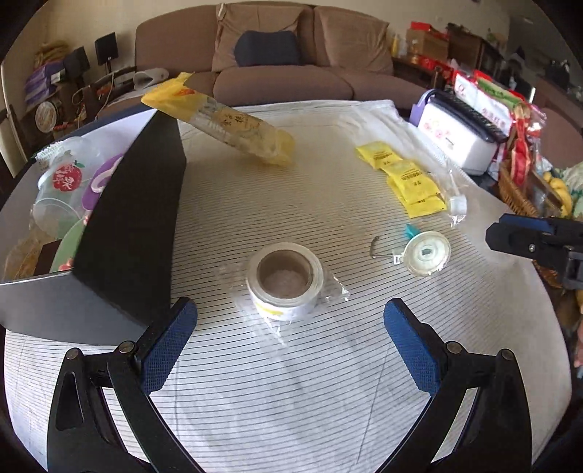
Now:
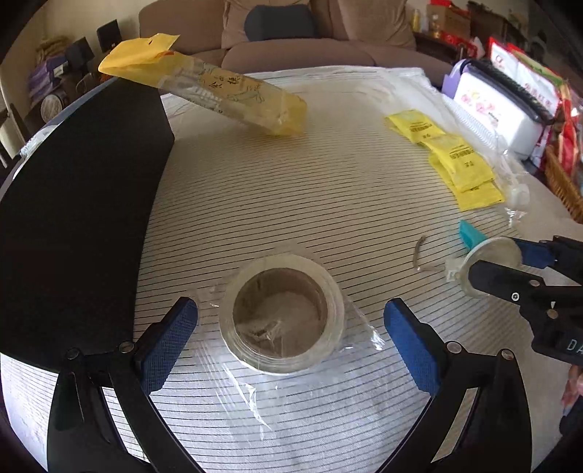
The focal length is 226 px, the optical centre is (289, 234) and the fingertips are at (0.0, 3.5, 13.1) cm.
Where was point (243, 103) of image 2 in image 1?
[248, 139]
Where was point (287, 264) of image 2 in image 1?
[287, 247]
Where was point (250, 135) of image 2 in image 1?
[250, 162]
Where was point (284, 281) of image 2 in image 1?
[284, 260]
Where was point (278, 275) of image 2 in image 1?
[280, 255]
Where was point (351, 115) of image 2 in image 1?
[328, 146]
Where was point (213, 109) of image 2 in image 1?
[226, 143]
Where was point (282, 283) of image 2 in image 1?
[282, 262]
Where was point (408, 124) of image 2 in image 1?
[372, 153]
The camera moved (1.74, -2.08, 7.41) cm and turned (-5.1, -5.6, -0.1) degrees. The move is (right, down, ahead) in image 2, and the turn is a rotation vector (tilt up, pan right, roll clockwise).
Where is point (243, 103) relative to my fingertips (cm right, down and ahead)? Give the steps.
Match in image 1: (248, 139)
Lens distortion: too large to triangulate
Depth ~ 18.7 cm
Right of the camera ~ -4.4 cm
Down from the camera ~ -12.6 cm
From the fingertips = (right, down, depth) - fingertips = (-4.4, -12.6, 18.7) - (0.0, 3.5, 13.1) = (-4.4, -16.1, 5.6) cm
If I closed now, would that point be between the fingertips? no
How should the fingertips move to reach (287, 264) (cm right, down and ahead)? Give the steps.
Match in image 1: (287, 247)
Lens distortion: small
Corrected for the turn = (287, 247) rotated by (5.1, 5.6, 0.1) degrees = (309, 227)
Shift in y = 227 - 264 = -37 px
Pixels from centre = 227 - 234 = -7 px
Depth = (focal length * move down - pixels from centre * move ahead) / shift = (226 * (-2.08) - (-7) * 7.41) / (-37) = (-470.08 - (-51.87)) / (-37) = -418.21 / (-37) = 11.3 cm
Right of the camera = (x - centre x) * depth / focal length = (287 - 289) * 11.3 / 226 = -0.1 cm
Down from the camera = (y - centre y) * depth / focal length = (264 - 234) * 11.3 / 226 = 1.5 cm
From the fingertips = (right, down, depth) - fingertips = (-0.1, 1.5, 11.3) - (0.0, 3.5, 13.1) = (-0.1, -2.0, -1.8) cm
If I closed now, would that point be between the fingertips? no
